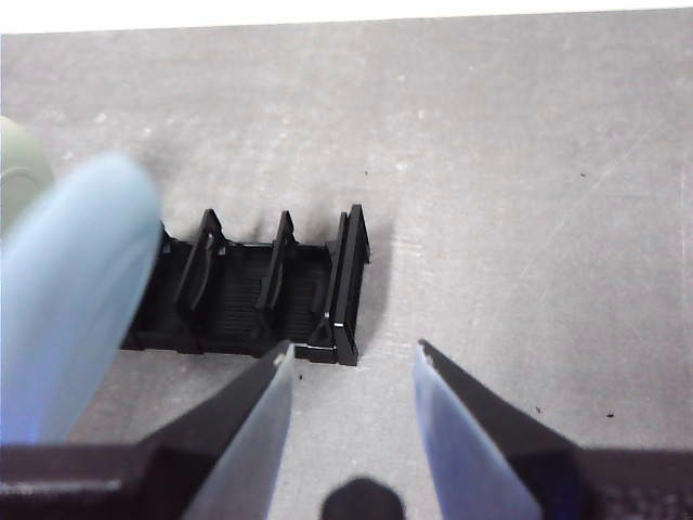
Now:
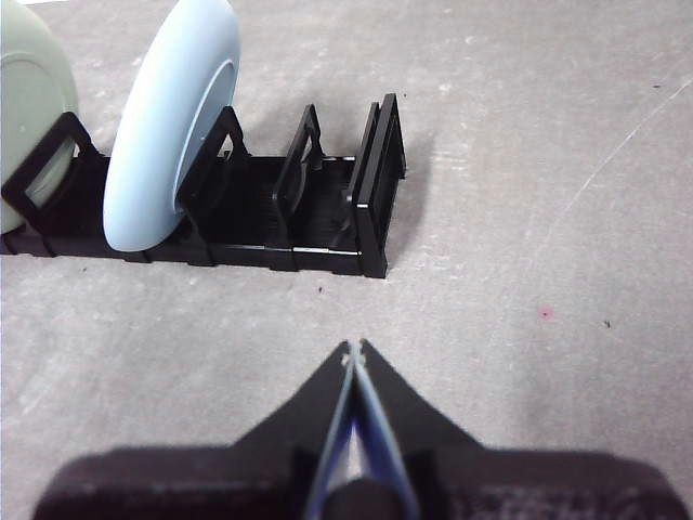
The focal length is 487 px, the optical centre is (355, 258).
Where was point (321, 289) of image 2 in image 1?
[301, 377]
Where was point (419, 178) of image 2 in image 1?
[382, 263]
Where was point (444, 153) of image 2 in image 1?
[403, 238]
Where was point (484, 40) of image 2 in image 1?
[435, 115]
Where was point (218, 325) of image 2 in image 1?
hidden
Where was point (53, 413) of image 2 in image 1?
hidden
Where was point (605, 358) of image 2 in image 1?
hidden
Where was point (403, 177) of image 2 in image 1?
[368, 262]
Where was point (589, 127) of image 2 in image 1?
[525, 215]
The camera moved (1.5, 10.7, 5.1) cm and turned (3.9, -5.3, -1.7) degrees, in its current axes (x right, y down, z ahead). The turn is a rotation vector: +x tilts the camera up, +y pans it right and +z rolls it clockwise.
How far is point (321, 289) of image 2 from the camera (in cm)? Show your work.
In image 1: (301, 377)
Lens distortion: small
With the camera's turn undone = (301, 377) rotated by (-3.9, 5.3, 1.7) degrees = (342, 411)
Disparity in y = 411 - 289 = 122 px
Pixels from centre = 411 - 258 = 153 px
Depth = (focal length × move down - pixels from centre × move ahead) / disparity = (487 × 10.7 - 153 × 5.1) / 122 = (5210.9 - 780.3) / 122 = 4430.6 / 122 = 36.3 cm
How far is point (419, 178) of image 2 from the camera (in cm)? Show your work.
In image 1: (382, 263)
Lens distortion: small
With the camera's turn undone = (382, 263) rotated by (-3.9, 5.3, 1.7) degrees = (427, 298)
Disparity in y = 298 - 178 = 120 px
Pixels from centre = 298 - 258 = 40 px
Depth = (focal length × move down - pixels from centre × move ahead) / disparity = (487 × 10.7 - 40 × 5.1) / 120 = (5210.9 - 204) / 120 = 5006.9 / 120 = 41.7 cm
